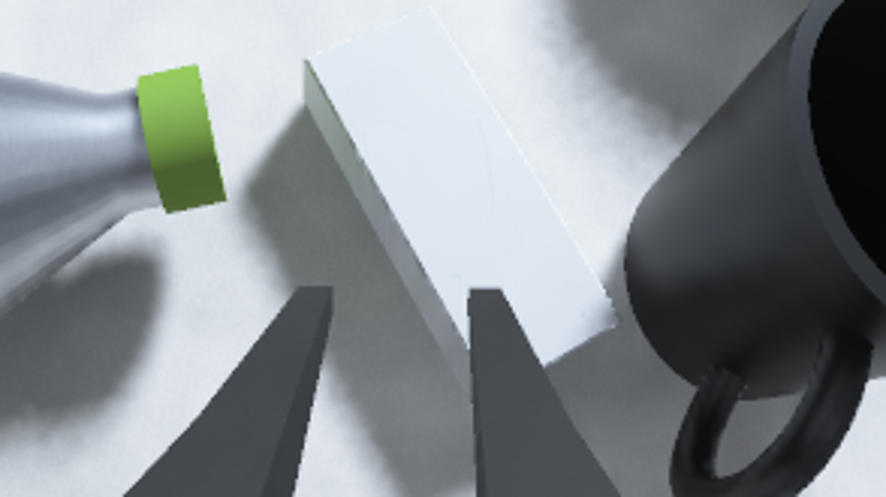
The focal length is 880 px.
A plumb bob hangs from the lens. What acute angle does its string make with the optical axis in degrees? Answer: 18 deg.
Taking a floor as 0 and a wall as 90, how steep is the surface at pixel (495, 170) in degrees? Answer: 0 deg.
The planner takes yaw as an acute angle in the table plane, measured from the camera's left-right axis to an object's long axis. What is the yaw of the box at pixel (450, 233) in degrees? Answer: 61 deg.
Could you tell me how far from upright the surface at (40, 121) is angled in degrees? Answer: 64 deg.
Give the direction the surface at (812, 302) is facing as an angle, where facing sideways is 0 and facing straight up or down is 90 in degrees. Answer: 2 deg.
